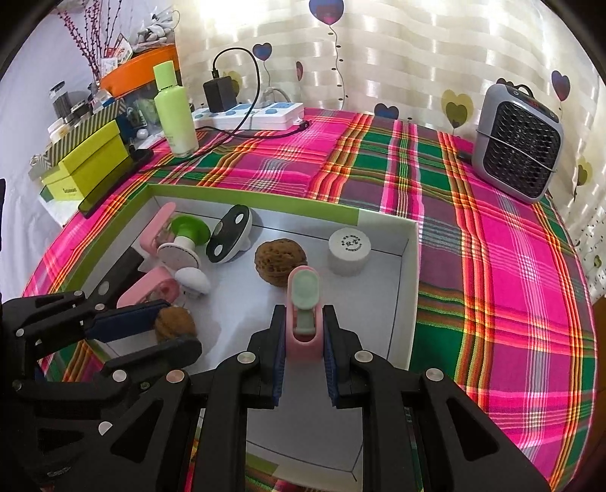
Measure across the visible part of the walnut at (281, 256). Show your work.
True size ≈ 3.0 cm
Edge pixels: (261, 278), (295, 241)
Apparent size = sqrt((295 - 261)^2 + (278 - 241)^2) = 50 px
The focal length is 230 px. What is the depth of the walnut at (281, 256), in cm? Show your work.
Depth = focal length * true size / apparent size = 230 * 3.0 / 50 = 13.8 cm
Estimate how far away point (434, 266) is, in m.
0.149
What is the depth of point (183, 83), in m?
0.385
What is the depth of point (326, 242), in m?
0.165
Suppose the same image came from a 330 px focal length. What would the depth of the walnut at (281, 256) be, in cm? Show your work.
Depth = focal length * true size / apparent size = 330 * 3.0 / 50 = 19.8 cm
